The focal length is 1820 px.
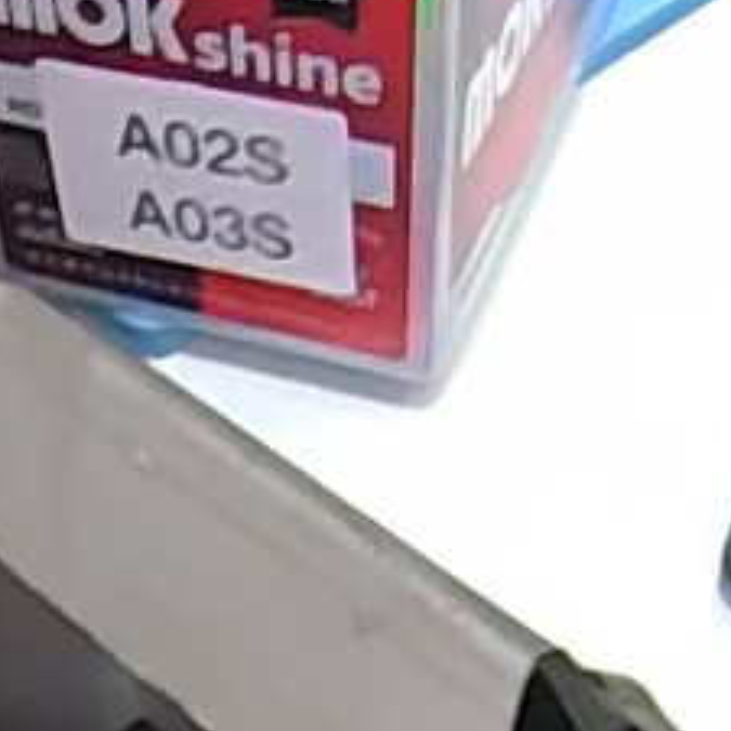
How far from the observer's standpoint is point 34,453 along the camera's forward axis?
43.2 centimetres

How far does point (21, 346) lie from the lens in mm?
403

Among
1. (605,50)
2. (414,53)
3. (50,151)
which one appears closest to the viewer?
(414,53)

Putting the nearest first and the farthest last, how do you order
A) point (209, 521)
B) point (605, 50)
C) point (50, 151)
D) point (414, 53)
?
point (414, 53) → point (50, 151) → point (209, 521) → point (605, 50)

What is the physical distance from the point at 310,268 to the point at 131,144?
3.9cm

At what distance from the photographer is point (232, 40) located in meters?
0.31

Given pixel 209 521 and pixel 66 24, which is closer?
pixel 66 24

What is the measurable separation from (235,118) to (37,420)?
0.12 metres

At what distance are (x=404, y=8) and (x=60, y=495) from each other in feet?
0.58

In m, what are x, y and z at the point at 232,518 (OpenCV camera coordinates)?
(-0.027, 0.031, 0.373)

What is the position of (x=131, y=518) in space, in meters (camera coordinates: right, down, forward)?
(-0.053, 0.034, 0.407)

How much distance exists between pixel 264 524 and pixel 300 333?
41 mm

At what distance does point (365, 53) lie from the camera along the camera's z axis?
30.4cm

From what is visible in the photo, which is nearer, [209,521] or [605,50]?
[209,521]

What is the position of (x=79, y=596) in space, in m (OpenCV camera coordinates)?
(-0.072, 0.058, 0.452)

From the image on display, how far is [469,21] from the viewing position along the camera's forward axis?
12.27 inches

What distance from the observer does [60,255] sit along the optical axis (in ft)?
1.18

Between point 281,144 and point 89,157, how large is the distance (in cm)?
4.0

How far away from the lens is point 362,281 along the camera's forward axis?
338 mm

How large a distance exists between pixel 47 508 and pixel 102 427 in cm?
6.3

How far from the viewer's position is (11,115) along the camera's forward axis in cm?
34.4

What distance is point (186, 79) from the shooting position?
1.056ft
